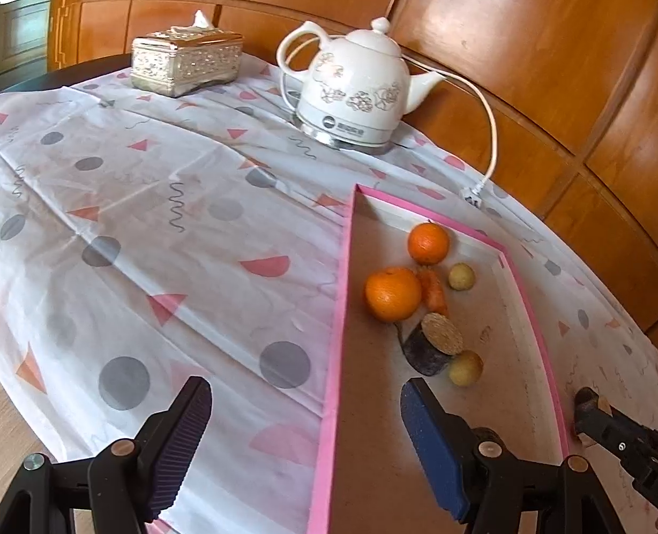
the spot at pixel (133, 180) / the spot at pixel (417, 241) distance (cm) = 26.4
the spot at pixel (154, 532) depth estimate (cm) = 10.9
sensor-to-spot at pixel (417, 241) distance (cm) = 28.0
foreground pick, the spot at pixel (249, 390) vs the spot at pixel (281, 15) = spot at pixel (249, 390)
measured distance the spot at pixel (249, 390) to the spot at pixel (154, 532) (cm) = 10.0
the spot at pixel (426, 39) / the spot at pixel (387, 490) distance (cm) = 59.0
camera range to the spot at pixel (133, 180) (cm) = 25.9
